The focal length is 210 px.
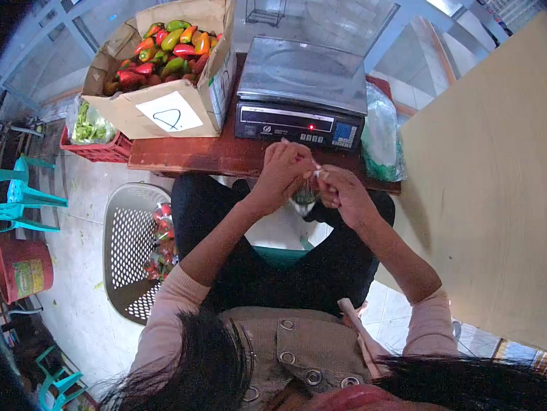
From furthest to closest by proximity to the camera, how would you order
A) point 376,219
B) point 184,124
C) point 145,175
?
point 145,175
point 184,124
point 376,219

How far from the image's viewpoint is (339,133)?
522mm

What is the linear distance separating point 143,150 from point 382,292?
1248 mm

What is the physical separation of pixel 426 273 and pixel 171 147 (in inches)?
27.19

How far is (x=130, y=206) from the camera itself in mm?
657

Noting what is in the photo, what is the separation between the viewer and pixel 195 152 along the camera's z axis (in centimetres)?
54.7

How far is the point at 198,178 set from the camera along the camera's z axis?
54.1 cm

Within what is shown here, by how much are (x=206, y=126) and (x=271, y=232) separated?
1.966 ft

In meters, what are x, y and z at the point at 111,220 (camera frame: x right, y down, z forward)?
(-0.553, 0.052, 0.554)

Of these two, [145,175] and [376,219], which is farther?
[145,175]

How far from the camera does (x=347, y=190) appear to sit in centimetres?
31.8

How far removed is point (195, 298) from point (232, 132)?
442 mm

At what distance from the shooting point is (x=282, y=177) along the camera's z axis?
347 mm

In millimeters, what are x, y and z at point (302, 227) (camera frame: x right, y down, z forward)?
(134, 102, 959)

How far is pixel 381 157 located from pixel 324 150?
0.601 feet

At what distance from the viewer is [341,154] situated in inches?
21.84

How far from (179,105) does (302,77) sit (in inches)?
12.46

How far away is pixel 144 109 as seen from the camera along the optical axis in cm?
34.4

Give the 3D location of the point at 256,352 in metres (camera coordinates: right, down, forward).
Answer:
(-0.024, 0.178, 0.210)

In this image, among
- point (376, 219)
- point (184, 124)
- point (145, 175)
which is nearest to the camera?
point (376, 219)

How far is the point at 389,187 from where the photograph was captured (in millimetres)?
573

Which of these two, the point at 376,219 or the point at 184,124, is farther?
the point at 184,124
